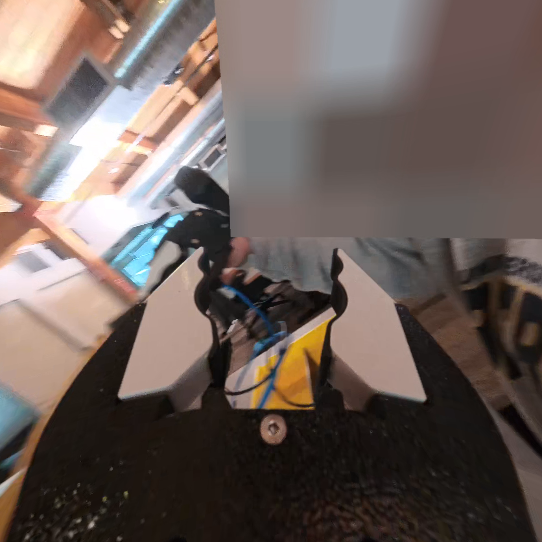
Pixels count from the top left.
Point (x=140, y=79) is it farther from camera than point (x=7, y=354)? No
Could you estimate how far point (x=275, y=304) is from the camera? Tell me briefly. Depth: 257 centimeters.
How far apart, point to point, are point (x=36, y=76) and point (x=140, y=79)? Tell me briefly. 120 centimeters or so.
